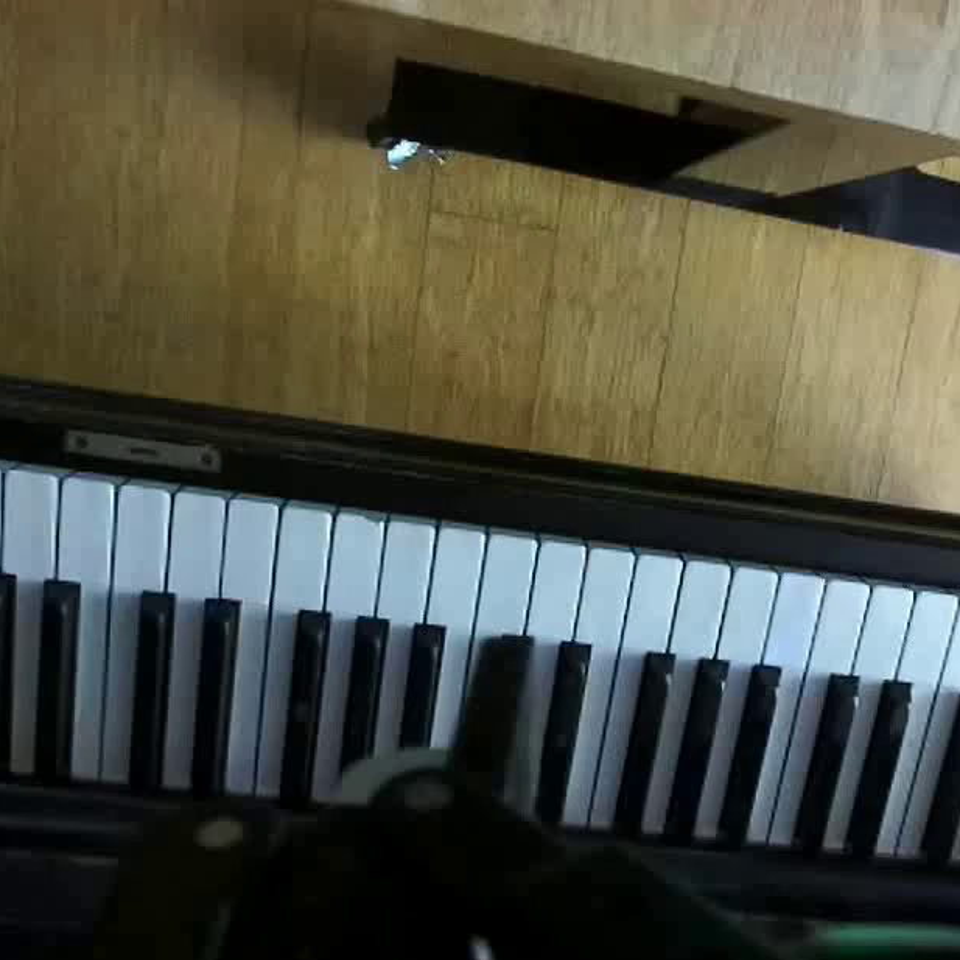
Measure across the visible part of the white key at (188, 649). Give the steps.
True size ~ 14.5 cm
Opposite edges: (178, 789), (200, 491)
Apparent size = sqrt((200 - 178)**2 + (789 - 491)**2) = 299 px
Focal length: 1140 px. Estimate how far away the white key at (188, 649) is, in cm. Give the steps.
Distance = focal length * true size / apparent size = 1140 * 14.5 / 299 = 55.3 cm
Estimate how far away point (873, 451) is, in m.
1.339
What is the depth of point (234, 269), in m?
1.214
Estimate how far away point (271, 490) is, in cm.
53.7
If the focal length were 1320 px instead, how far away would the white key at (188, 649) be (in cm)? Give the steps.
Distance = focal length * true size / apparent size = 1320 * 14.5 / 299 = 64.0 cm
